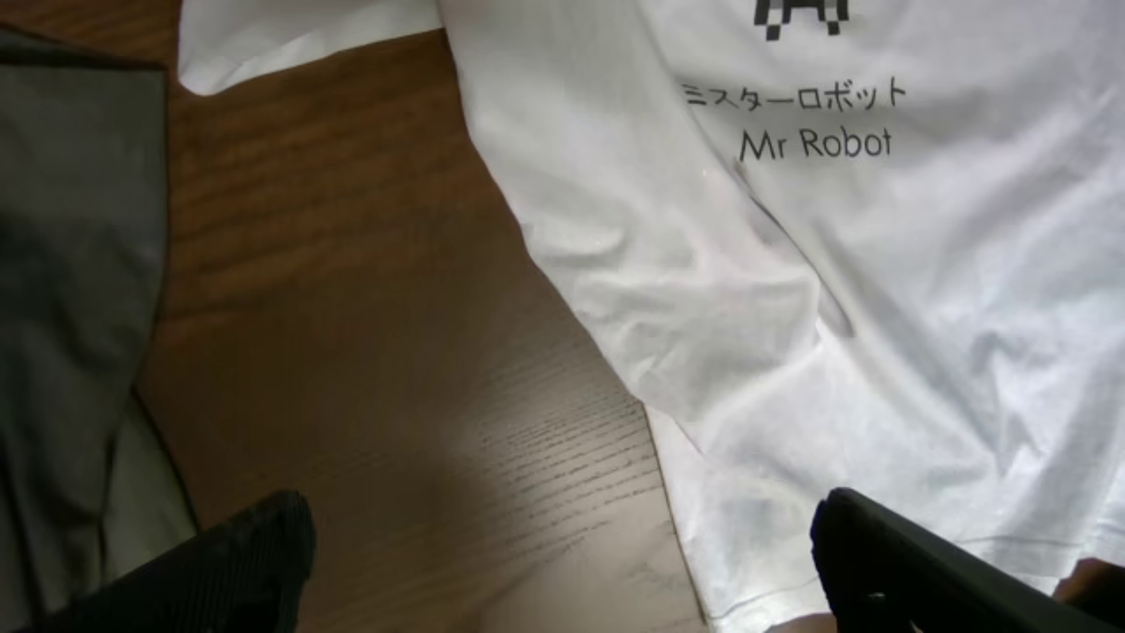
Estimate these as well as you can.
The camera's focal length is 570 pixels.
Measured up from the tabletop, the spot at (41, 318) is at 33 millimeters.
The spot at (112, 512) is 26 millimeters above the tabletop.
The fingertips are 186 millimeters off the tabletop.
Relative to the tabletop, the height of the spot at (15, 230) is 23 millimeters.
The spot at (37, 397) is 42 millimeters above the tabletop.
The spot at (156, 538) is 19 millimeters above the tabletop.
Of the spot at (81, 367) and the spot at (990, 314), the spot at (81, 367) is higher.
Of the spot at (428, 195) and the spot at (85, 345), the spot at (85, 345) is higher.
